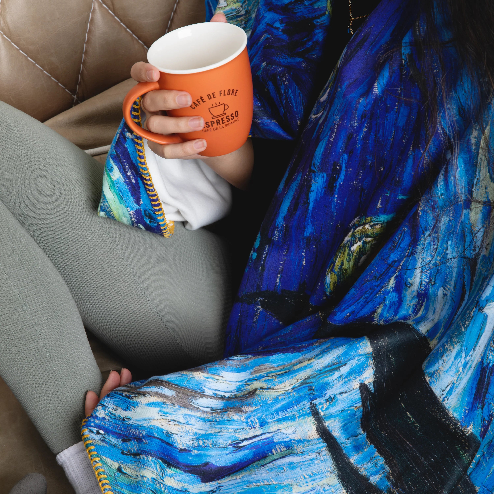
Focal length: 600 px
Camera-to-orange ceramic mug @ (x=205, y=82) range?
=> 44.6 centimeters.
